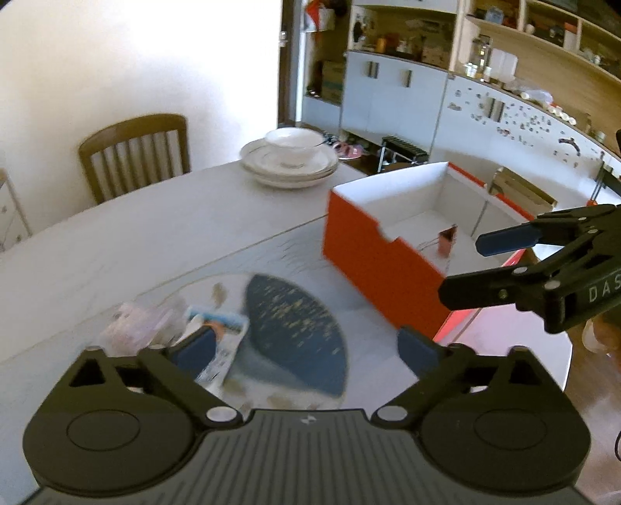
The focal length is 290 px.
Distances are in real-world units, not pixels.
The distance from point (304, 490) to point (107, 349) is 35 cm.
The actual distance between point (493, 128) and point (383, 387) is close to 191 cm.
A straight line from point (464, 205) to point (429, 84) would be 179 cm long.
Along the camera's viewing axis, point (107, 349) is 28 cm out.
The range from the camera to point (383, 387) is 28 cm.
